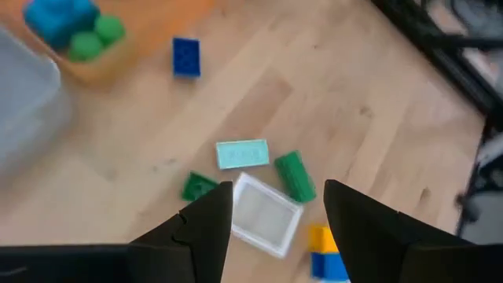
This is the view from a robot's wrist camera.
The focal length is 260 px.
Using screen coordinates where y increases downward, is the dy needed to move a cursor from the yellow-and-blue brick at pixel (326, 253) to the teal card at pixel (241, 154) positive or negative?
Negative.
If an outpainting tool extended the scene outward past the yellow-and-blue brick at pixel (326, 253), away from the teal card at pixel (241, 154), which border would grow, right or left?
Right.
